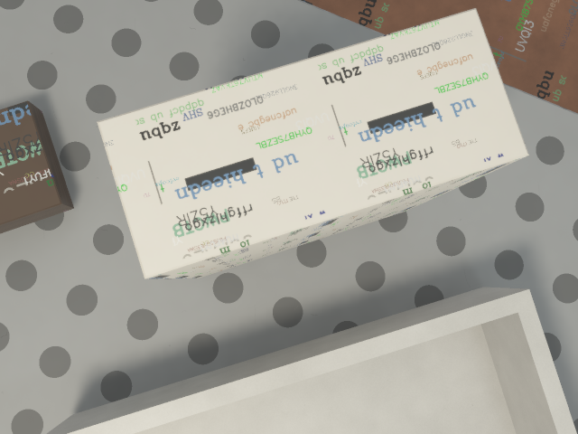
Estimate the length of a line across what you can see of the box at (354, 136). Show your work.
Actual span: about 15.2 cm
Edge pixels: (122, 207), (504, 91)
Span in the image = sqrt((504 - 122)^2 + (207 - 91)^2) = 399 px
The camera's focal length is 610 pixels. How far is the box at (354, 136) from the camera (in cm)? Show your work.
Depth = focal length * actual span / span in the image = 610 * 15.2 / 399 = 23.2 cm
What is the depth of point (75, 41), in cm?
44.0
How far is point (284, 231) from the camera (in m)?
0.226
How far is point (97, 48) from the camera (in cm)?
44.0
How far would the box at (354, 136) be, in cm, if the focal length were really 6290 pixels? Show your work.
Depth = focal length * actual span / span in the image = 6290 * 15.2 / 399 = 239.6 cm
